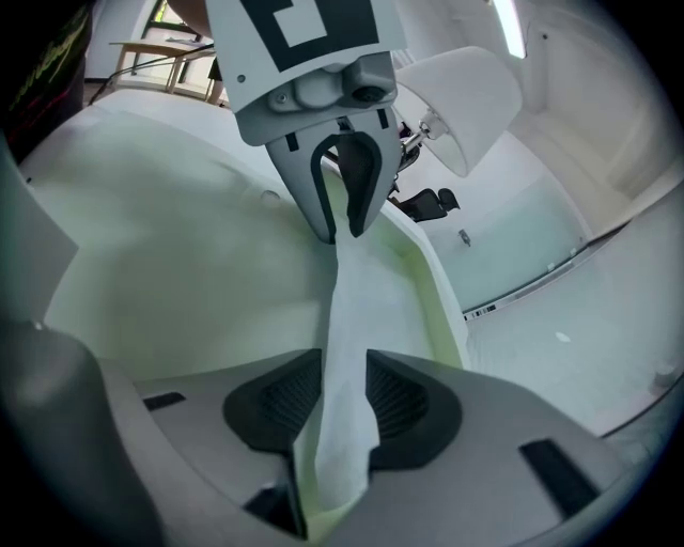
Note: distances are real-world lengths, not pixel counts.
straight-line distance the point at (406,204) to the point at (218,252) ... 1885 millimeters.
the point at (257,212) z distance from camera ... 154 millimeters.
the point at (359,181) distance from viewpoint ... 135 millimeters.
